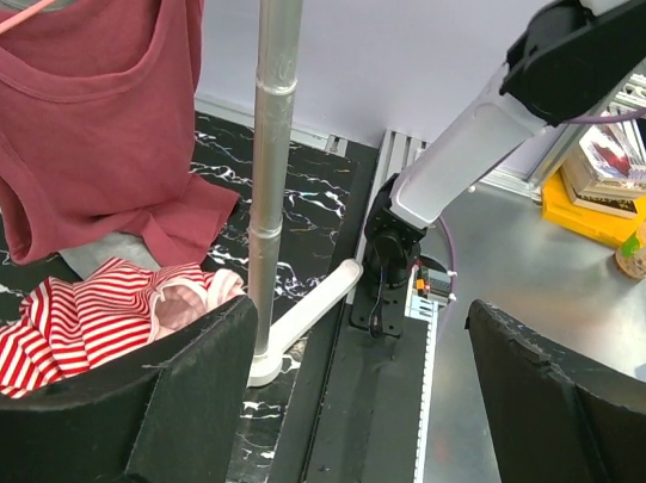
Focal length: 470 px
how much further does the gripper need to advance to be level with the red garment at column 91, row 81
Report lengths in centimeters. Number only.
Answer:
25
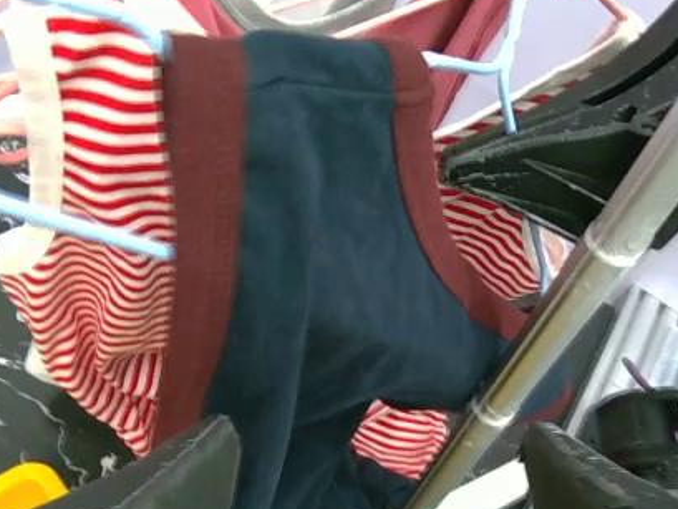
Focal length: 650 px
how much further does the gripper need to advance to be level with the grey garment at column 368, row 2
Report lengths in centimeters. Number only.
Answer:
30
